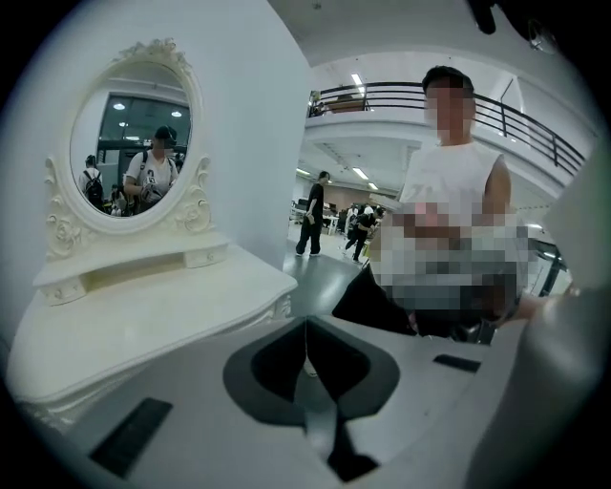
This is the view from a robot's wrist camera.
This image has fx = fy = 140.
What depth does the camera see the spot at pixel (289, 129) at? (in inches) 28.8 in
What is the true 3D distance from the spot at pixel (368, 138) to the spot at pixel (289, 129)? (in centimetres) 237.7 cm
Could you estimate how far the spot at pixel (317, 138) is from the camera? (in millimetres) 2743 mm
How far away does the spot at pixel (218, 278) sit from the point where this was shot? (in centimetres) 45.1 cm
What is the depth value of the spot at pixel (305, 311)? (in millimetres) 1495 mm
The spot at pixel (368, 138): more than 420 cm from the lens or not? no
